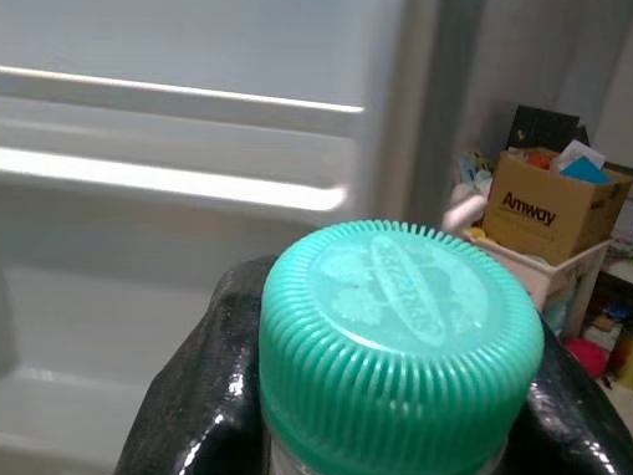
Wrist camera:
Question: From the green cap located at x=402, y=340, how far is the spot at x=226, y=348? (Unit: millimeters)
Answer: roughly 23 millimetres

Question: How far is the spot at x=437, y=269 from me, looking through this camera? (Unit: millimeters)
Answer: roughly 67 millimetres

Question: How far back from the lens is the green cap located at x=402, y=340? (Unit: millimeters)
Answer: roughly 57 millimetres

